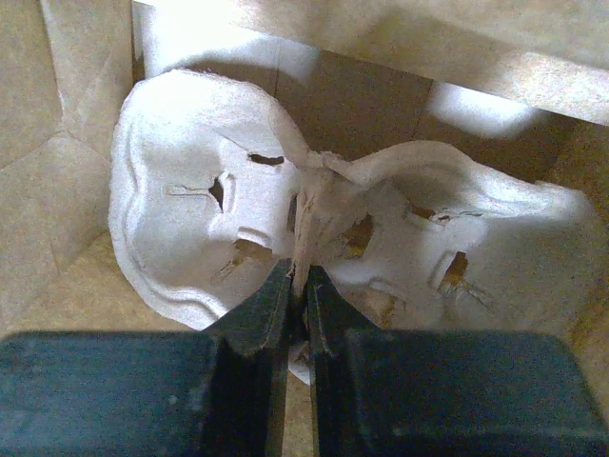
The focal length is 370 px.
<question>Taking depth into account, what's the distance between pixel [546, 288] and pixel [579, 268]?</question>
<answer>14 millimeters</answer>
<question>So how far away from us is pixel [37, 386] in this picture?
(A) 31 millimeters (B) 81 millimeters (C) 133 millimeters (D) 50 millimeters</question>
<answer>A</answer>
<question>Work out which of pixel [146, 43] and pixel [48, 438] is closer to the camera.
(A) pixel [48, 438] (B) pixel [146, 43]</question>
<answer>A</answer>
